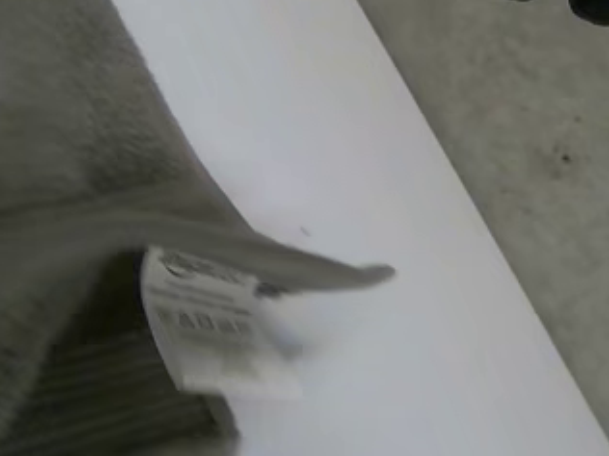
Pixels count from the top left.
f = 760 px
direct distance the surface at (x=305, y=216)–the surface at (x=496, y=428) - 169 mm
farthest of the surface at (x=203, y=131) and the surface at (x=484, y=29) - the surface at (x=484, y=29)
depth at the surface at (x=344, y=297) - 402 mm
